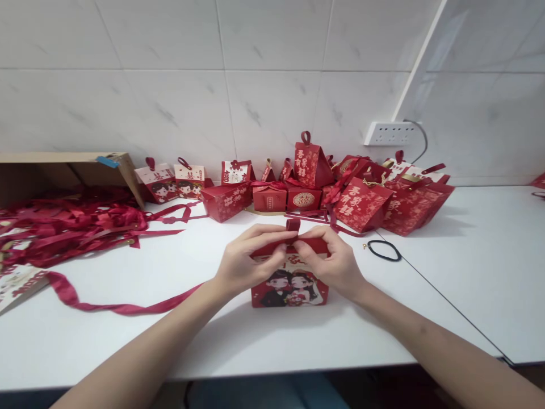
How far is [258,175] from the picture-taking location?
62.2 cm

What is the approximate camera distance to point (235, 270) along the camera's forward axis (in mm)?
195

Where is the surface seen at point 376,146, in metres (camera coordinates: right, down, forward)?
(0.344, -0.252, 0.597)

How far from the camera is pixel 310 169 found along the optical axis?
1.579 feet

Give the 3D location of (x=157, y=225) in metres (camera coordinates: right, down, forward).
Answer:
(-0.298, 0.072, 0.457)

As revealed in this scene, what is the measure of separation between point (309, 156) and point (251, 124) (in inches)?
8.89

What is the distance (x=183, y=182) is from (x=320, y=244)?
525 mm

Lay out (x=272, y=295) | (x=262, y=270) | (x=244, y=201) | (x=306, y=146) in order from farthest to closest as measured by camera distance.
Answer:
(x=244, y=201) → (x=306, y=146) → (x=272, y=295) → (x=262, y=270)

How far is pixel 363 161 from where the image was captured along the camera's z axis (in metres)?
0.440

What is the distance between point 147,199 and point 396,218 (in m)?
0.717

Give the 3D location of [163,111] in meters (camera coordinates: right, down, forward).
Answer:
(-0.304, -0.340, 0.494)

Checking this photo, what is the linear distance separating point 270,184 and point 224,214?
163 mm

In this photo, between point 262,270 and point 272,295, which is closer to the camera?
point 262,270

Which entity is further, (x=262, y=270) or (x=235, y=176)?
(x=235, y=176)

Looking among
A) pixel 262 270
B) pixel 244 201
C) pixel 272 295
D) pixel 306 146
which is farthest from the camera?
pixel 244 201

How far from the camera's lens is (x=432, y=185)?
0.425m

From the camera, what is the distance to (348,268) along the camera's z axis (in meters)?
0.206

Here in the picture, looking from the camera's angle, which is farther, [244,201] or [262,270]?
[244,201]

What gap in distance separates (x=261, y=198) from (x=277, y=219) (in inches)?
3.41

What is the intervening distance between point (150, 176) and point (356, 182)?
582mm

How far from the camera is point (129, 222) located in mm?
438

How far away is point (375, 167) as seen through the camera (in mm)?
443

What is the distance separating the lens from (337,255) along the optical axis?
0.689 ft
